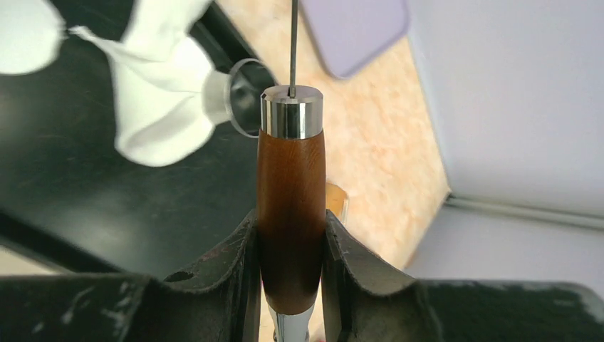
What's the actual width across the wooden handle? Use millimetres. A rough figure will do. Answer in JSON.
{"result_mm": 25}
